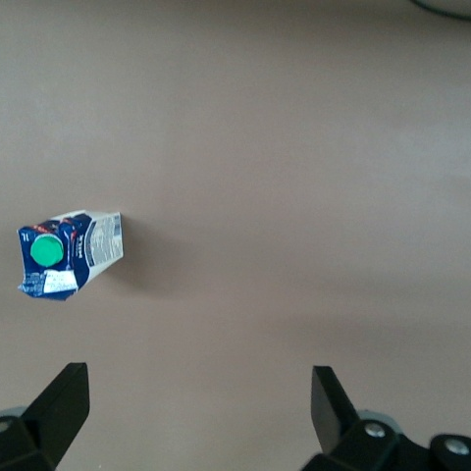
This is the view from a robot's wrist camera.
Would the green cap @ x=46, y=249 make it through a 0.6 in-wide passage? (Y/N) N
